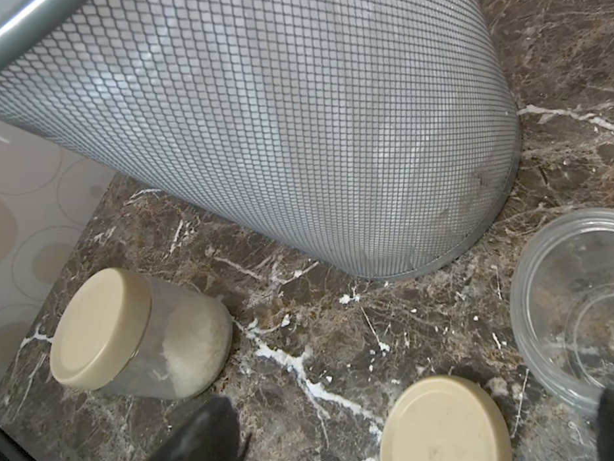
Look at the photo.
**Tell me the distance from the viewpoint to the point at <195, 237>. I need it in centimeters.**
56.4 centimeters

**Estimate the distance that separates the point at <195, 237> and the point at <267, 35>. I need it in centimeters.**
41.7 centimeters

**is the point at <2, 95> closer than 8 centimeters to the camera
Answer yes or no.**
no

